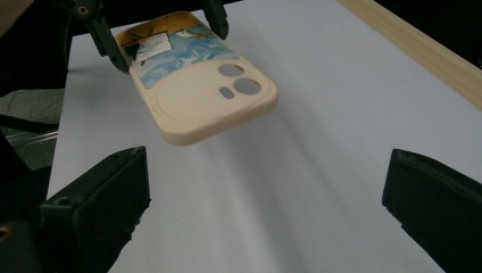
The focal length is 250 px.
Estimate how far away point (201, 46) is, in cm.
19.4
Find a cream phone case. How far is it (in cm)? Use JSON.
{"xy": [206, 91], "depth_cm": 16.0}
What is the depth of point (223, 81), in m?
0.165
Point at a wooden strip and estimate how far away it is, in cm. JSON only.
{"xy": [449, 66], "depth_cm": 33.9}
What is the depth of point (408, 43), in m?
0.377
